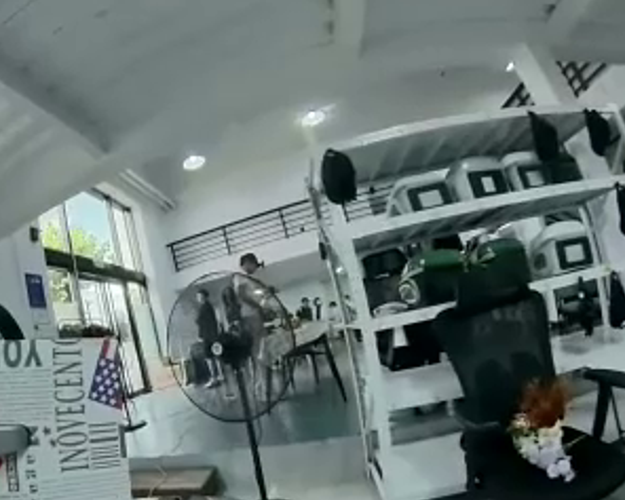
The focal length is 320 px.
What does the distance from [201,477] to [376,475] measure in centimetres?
111.4

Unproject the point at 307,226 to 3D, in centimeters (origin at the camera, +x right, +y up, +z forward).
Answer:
(-11.5, 54.3, 790.4)

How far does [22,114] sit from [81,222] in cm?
381.2

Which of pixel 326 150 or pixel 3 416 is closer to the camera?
pixel 3 416

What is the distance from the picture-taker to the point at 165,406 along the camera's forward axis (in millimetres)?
3732

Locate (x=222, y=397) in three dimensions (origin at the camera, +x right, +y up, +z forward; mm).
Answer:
(-438, -774, 1530)

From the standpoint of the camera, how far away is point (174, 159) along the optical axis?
6.88 metres

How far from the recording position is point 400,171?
2.20 meters

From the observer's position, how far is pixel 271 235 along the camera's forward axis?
786.8cm

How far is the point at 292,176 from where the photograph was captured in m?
8.05

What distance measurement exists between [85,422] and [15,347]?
0.348 ft

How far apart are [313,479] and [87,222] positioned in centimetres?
556.5

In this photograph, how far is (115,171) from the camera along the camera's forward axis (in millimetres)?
2334

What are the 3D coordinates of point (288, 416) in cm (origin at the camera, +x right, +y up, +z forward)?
(-13.3, -140.0, 253.9)

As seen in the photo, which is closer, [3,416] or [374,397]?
[3,416]

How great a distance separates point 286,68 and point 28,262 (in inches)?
139.27

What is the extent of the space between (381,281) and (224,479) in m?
1.77

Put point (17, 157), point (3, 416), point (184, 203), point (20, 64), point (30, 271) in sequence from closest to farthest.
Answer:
point (3, 416) → point (20, 64) → point (17, 157) → point (30, 271) → point (184, 203)

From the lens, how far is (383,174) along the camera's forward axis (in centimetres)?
215.3

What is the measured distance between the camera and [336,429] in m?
2.10

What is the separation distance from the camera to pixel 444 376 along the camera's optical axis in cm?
165.7

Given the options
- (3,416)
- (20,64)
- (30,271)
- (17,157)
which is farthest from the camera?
(30,271)

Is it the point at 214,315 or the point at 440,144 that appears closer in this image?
the point at 214,315
